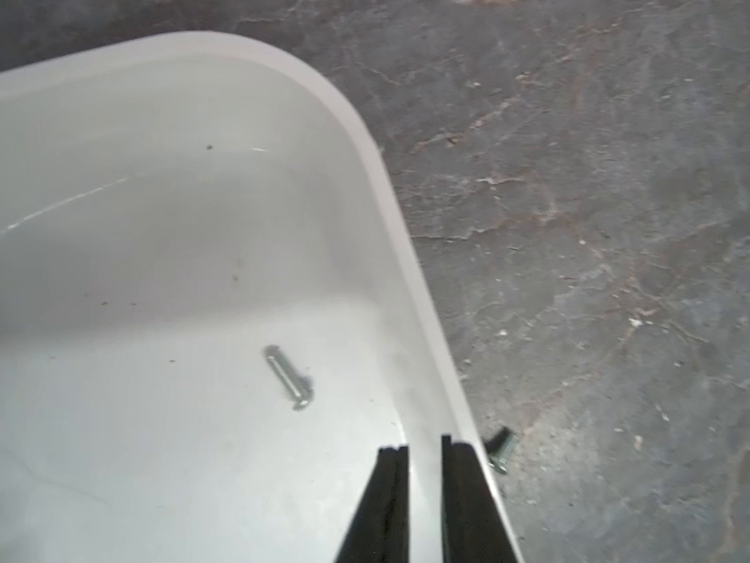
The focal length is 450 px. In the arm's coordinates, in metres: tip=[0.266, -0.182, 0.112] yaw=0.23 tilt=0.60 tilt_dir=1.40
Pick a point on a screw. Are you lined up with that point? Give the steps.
Screw: at (298, 387)
Where the gripper would land if lowered straight down: (359, 368)
Offset right in the image ≈ -0.025 m
Offset up in the image ≈ -0.005 m
Image right, in the arm's axes = (cos(yaw), sin(yaw)) = (cos(0.23), sin(0.23)) = (0.974, 0.228)
Image up, in the arm's axes = (-sin(yaw), cos(yaw)) = (-0.228, 0.974)
Move = offset right × image right + offset up × image up = -0.025 × (0.974, 0.228) + (-0.005) × (-0.228, 0.974) = (-0.023, -0.011) m
New position = tip + move = (0.266, -0.182) + (-0.023, -0.011) = (0.243, -0.193) m
Length of the move = √((-0.023)² + (-0.011)²) = 0.025 m
Lined up (within 0.02 m)? 0.025 ≥ 0.02, so no
